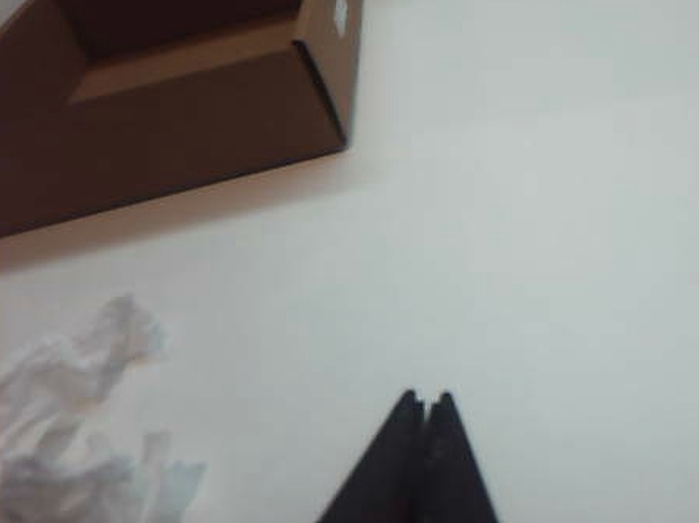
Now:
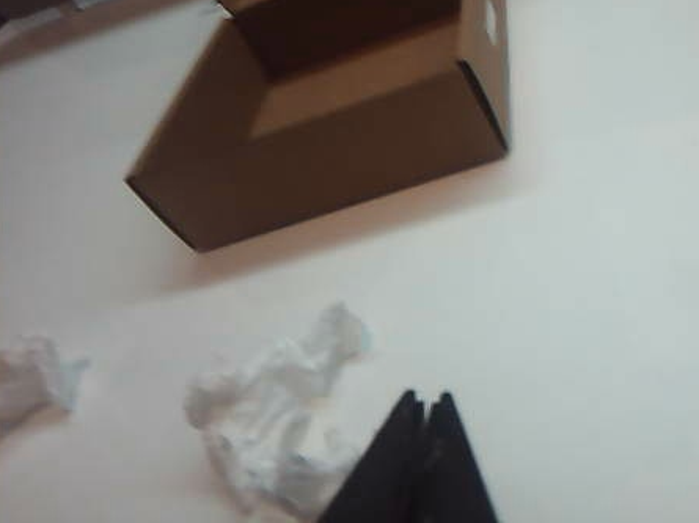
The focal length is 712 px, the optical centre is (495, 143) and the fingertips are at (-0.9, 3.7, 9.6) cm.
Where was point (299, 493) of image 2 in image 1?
[32, 503]
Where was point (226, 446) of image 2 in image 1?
out of view
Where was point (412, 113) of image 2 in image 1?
[238, 94]
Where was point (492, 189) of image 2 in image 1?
[326, 181]
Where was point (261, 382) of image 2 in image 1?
[16, 382]
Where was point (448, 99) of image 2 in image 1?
[281, 81]
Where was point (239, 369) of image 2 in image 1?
out of view
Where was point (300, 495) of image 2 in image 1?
[35, 505]
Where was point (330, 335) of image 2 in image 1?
[112, 332]
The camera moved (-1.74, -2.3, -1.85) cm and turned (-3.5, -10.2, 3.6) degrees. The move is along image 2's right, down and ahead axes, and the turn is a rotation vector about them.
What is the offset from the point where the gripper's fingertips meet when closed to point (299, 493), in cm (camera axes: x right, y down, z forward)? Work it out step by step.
Match in image 1: (32, 503)
Lens distortion: small
Corrected for the turn = (32, 503) rotated by (3.5, 10.2, -3.6) degrees = (224, 443)
Shift in x = 224 - 299 = -75 px
Pixels from centre = 224 - 495 = -271 px
Depth = (focal length * move right - pixels from centre * move ahead) / shift = (712 * (-1.74) - (-271) * (-1.85)) / (-75) = (-1238.88 - 501.35) / (-75) = -1740.23 / (-75) = 23.2 cm
Right of the camera = (x - centre x) * depth / focal length = (299 - 495) * 23.2 / 712 = -6.4 cm
Down from the camera = (y - centre y) * depth / focal length = (493 - 143) * 23.2 / 712 = 11.4 cm
From the fingertips = (right, down, depth) - fingertips = (-6.4, 11.4, 23.2) - (-0.9, 3.7, 9.6) = (-5.5, 7.7, 13.6) cm
Is that point where the fingertips would close? no
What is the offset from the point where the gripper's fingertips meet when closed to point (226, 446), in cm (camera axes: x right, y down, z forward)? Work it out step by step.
Match in image 1: out of view, so can't triangulate
Depth by eye ≈ 28.1 cm
Right of the camera = (x - centre x) * depth / focal length = (226 - 495) * 28.1 / 712 = -10.6 cm
Down from the camera = (y - centre y) * depth / focal length = (446 - 143) * 28.1 / 712 = 12.0 cm
From the fingertips = (right, down, depth) - fingertips = (-10.6, 12.0, 28.1) - (-0.9, 3.7, 9.6) = (-9.7, 8.3, 18.5) cm
Is that point where the fingertips would close? no
